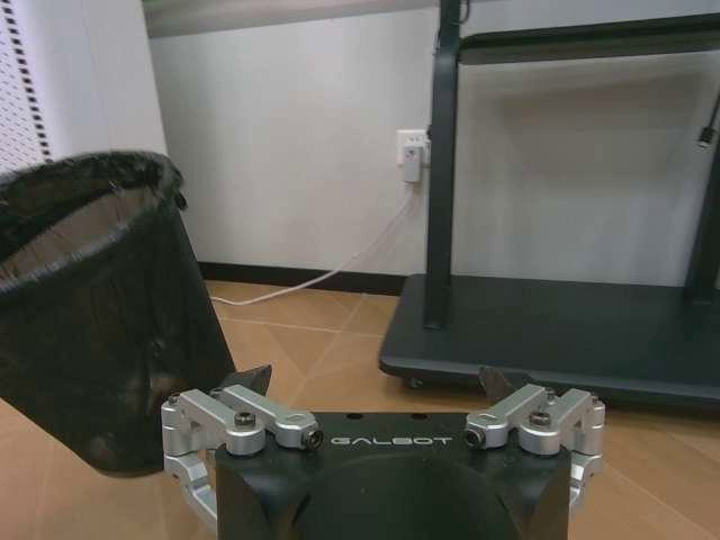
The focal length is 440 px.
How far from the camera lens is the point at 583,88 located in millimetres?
928

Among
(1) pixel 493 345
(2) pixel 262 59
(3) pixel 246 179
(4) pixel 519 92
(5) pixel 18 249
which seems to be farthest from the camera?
(3) pixel 246 179

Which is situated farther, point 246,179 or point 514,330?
point 246,179

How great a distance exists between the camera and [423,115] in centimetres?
103.1

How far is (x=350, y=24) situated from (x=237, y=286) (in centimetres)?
76.5

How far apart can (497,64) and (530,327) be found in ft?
1.894

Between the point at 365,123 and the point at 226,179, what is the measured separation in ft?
1.434

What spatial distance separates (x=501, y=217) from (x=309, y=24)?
652mm

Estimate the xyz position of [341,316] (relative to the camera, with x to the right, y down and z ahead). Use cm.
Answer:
(-3.2, 10.8, 111.0)

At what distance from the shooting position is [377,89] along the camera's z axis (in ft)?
3.445

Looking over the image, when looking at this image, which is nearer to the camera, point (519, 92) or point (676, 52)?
point (676, 52)

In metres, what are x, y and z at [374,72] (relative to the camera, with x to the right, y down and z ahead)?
(0.047, -0.478, 1.039)

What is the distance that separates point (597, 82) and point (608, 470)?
761mm

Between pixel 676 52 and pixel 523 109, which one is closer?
pixel 676 52

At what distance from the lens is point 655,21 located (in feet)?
2.048

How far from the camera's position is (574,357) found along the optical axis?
28.74 inches

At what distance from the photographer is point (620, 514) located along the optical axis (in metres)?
0.544

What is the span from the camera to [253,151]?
1199mm

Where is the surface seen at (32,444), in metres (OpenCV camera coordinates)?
(-0.522, 0.277, 0.708)

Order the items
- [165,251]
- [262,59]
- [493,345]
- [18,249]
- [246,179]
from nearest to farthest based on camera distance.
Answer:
[165,251], [18,249], [493,345], [262,59], [246,179]

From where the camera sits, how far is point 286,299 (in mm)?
1219

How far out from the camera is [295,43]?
3.505 feet

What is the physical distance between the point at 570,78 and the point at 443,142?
0.384m
